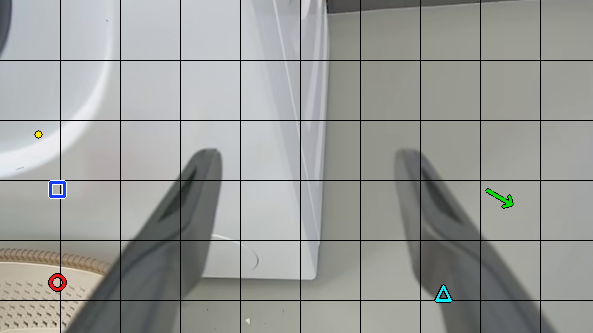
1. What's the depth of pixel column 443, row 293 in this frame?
0.085 m
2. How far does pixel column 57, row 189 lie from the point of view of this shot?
0.395 m
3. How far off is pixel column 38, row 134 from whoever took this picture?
0.363 m
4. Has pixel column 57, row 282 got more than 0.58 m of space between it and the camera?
Nope
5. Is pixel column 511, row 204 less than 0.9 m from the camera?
Yep
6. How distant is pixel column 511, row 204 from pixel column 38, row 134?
0.535 m
